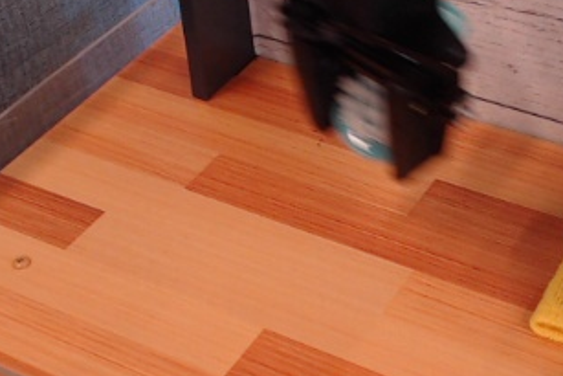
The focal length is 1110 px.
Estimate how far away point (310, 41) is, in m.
0.45
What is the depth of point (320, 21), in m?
0.46
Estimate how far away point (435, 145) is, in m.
0.47
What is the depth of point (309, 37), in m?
0.45
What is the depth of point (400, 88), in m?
0.42
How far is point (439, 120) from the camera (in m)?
0.46
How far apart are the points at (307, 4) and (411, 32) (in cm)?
5.9
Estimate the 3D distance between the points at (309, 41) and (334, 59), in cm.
2.0
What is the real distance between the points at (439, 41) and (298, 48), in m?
0.07
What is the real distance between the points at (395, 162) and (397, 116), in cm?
2.7
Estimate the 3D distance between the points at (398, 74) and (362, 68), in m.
0.02
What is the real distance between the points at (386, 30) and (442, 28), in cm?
2.2
